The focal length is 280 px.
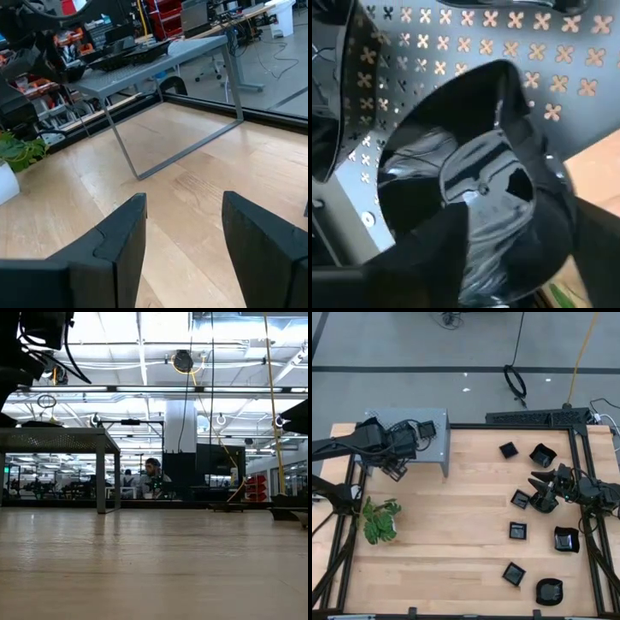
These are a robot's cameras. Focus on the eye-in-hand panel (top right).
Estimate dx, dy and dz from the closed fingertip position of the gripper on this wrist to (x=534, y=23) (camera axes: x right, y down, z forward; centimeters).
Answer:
(4.3, -13.9, 14.0)

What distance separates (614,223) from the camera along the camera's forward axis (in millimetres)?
75

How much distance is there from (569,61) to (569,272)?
210 millimetres

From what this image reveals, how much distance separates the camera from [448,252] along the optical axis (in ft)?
0.241

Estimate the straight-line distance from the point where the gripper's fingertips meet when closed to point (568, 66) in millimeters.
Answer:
181

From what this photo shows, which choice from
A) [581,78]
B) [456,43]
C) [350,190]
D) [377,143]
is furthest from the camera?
[350,190]

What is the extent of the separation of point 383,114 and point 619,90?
24.9 cm

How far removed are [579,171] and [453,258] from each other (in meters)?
0.209

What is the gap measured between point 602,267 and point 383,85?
11.52 inches

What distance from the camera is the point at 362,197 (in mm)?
398

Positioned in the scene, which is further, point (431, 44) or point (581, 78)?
point (431, 44)

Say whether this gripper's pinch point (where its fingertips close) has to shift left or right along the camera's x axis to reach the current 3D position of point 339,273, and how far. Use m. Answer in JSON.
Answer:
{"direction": "left", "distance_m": 0.035}

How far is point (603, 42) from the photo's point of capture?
0.737 ft

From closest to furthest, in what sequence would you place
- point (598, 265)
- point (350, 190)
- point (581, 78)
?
point (598, 265), point (581, 78), point (350, 190)

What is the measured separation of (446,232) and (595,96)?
0.699ft

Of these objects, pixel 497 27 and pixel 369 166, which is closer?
pixel 497 27

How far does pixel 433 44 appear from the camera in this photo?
301 millimetres

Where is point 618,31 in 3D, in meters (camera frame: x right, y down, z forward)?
(0.126, -0.100, 0.218)

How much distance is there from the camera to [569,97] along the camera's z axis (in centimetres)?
24.7

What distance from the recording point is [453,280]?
0.261 ft

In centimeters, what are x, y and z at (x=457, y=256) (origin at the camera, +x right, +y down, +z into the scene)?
(-0.2, 3.1, 8.3)

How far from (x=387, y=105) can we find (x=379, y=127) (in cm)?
3.5

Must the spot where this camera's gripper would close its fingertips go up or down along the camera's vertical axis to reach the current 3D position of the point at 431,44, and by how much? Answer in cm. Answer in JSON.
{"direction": "up", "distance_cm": 13.7}

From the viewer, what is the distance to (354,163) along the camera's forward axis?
1.272 feet

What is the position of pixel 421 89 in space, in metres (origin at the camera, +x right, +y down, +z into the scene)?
(-0.050, -0.073, 0.318)

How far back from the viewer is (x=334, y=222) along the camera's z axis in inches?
65.33

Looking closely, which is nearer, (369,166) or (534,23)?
(534,23)
